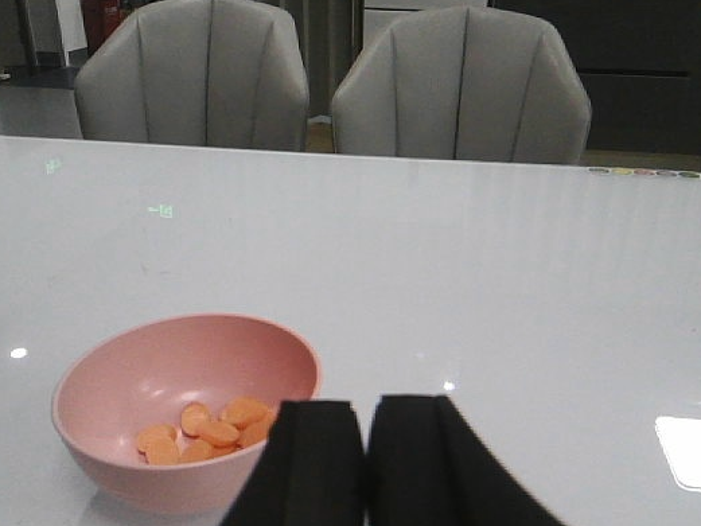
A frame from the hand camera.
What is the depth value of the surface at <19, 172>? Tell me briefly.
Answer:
It's 83.7 centimeters away.
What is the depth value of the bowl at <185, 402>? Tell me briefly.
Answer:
It's 40.5 centimeters away.
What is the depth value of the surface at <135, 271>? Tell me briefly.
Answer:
It's 59.7 centimeters away.
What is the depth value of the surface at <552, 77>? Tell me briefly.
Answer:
It's 124.4 centimeters away.
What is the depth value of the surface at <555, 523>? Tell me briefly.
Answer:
It's 7.8 centimeters away.
